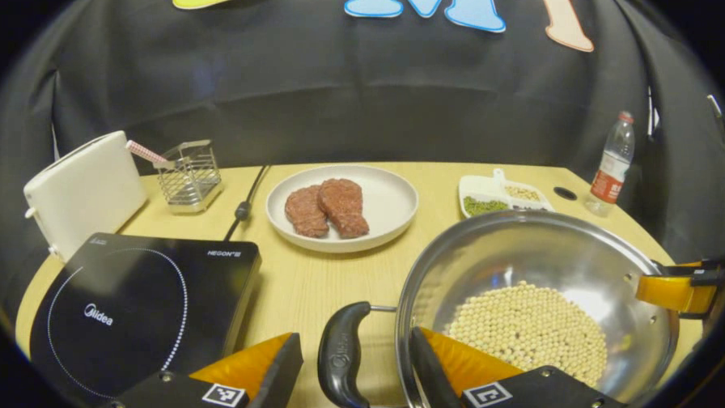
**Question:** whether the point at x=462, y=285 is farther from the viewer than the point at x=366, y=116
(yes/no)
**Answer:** No

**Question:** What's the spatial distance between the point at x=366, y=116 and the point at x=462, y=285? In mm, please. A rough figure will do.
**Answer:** 434 mm

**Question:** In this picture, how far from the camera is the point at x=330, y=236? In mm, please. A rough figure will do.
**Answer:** 323 mm

